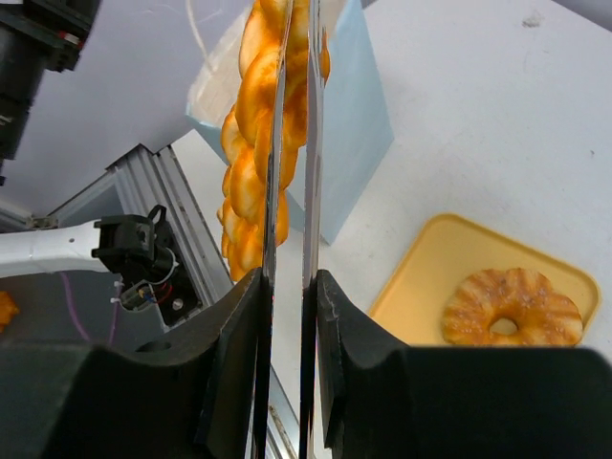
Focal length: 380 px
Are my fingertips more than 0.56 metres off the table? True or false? False.
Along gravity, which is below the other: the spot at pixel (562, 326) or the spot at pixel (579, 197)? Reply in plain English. The spot at pixel (579, 197) is lower.
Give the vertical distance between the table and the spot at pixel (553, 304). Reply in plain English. It's 0.040 metres up.
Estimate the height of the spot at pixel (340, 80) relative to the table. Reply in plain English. It's 0.222 metres up.
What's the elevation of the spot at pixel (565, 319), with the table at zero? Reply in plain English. It's 0.040 metres up.
